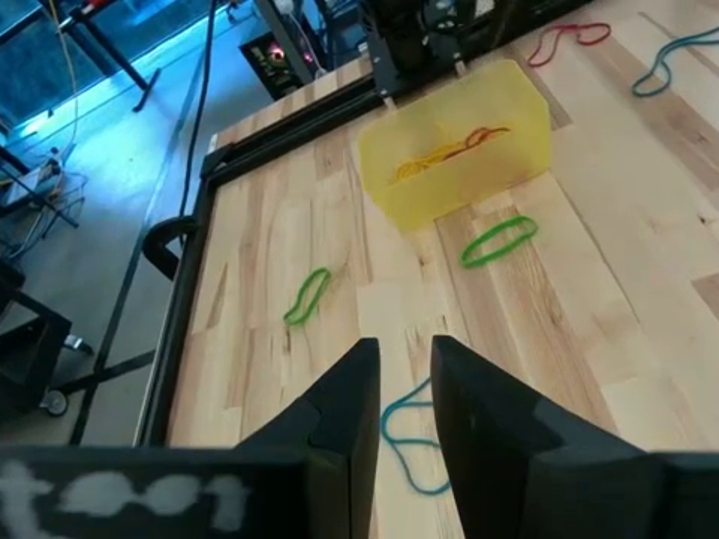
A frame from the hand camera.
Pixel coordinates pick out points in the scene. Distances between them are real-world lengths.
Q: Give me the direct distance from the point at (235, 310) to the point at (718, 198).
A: Roughly 0.481m.
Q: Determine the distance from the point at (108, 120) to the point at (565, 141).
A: Roughly 4.853m.
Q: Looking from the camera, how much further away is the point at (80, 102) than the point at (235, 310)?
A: Roughly 3.934m.
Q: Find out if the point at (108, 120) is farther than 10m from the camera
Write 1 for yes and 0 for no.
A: 0
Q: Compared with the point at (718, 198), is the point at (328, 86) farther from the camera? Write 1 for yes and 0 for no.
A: 1
